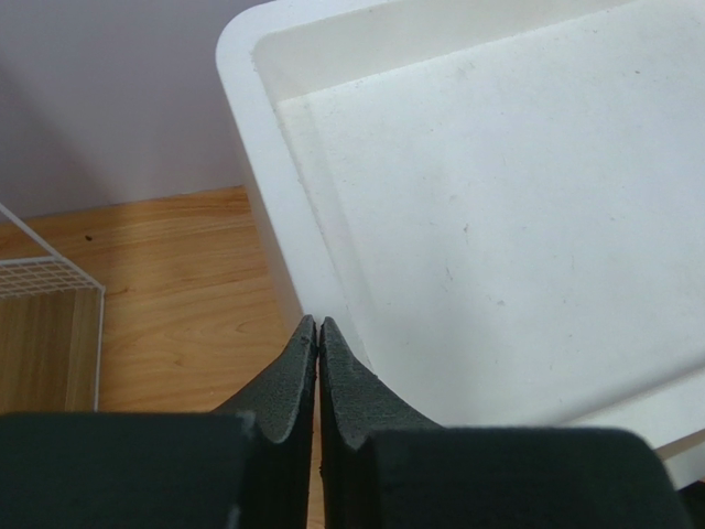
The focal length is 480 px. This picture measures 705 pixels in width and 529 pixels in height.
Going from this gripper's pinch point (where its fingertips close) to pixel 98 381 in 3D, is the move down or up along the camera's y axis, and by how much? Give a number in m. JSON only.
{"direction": "down", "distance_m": 0.080}

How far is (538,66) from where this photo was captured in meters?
0.22

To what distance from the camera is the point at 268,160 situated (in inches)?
6.09

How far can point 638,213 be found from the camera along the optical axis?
7.89 inches

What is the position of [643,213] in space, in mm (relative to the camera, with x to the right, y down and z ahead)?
(118, -21, 201)

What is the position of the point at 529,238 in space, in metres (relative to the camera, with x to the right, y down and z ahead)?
(0.070, -0.010, 0.194)

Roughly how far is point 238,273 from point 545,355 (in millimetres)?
313

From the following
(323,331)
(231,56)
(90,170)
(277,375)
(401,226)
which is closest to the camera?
(277,375)

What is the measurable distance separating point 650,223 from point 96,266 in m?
0.43

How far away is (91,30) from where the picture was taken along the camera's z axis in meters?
0.29

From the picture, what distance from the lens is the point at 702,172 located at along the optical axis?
0.21m

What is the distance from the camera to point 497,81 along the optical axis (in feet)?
0.72

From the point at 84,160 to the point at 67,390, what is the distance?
7.63 inches

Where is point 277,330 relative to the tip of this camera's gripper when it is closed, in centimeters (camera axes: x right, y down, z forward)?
(-5.6, 3.8, 26.7)

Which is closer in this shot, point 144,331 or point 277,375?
point 277,375

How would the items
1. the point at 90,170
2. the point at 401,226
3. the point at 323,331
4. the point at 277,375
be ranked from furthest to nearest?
1. the point at 90,170
2. the point at 401,226
3. the point at 323,331
4. the point at 277,375

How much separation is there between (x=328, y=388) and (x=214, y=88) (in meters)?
0.33

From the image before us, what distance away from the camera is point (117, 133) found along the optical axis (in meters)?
0.37

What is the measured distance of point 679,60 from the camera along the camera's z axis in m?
0.23

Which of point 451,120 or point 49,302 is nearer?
point 451,120

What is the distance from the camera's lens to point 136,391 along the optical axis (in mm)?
387

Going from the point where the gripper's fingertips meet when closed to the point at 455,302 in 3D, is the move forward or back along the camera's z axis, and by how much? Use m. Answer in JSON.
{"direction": "forward", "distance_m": 0.034}

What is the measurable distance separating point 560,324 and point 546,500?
0.543 ft

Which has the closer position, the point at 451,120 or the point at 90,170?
the point at 451,120

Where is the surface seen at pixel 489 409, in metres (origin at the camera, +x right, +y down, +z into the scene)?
(0.048, 0.051, 0.170)

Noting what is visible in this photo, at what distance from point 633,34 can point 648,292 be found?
0.417 feet

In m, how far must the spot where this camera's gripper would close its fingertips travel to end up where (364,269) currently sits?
0.04
